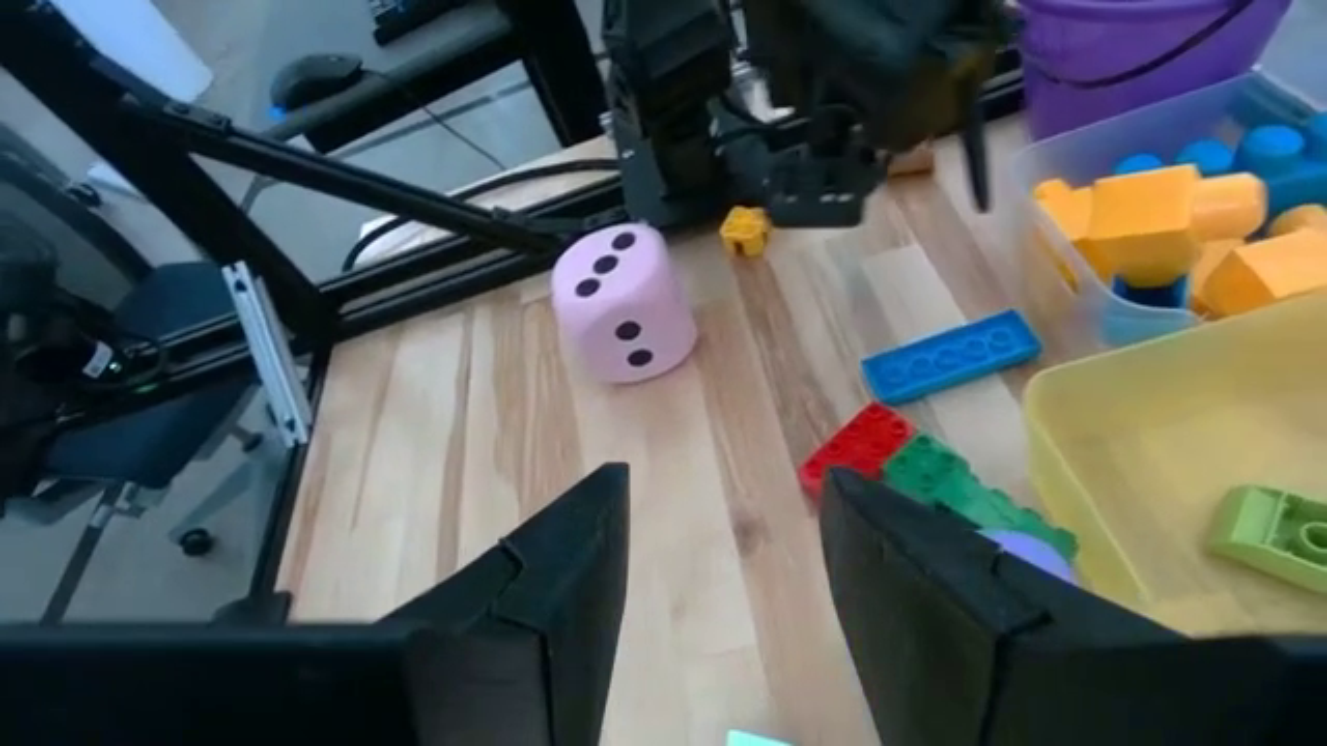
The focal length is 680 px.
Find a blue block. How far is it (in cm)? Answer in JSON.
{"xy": [987, 345], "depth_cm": 39.8}
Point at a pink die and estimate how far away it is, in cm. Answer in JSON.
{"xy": [618, 299], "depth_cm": 41.9}
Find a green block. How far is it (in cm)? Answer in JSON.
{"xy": [1269, 527], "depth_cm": 29.0}
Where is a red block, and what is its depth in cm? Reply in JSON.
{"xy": [878, 432], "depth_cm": 37.6}
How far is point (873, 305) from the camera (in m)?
0.456
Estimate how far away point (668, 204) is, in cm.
55.2
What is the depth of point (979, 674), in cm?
6.2
